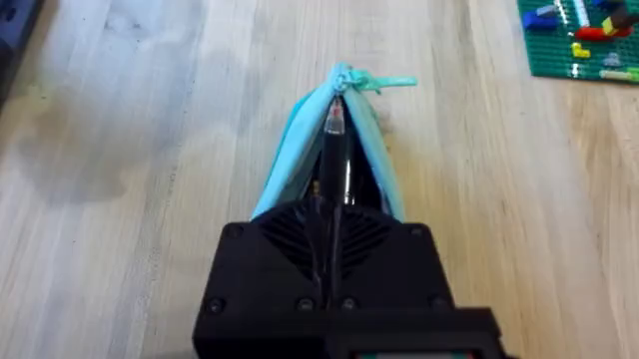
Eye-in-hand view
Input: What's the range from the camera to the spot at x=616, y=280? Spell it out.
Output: Thirty-one centimetres.
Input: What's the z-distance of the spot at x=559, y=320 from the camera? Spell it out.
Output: Twenty-nine centimetres.
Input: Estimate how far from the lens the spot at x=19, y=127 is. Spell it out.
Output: Thirty centimetres.
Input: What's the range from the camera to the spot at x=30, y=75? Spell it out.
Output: Thirty-two centimetres.
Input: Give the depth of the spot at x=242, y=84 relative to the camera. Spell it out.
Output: Thirty-four centimetres.
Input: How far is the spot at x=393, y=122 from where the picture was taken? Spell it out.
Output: Thirty-four centimetres.
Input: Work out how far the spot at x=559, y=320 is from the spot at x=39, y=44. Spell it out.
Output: Fifty-one centimetres.
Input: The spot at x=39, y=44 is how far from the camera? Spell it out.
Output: Thirty-three centimetres.
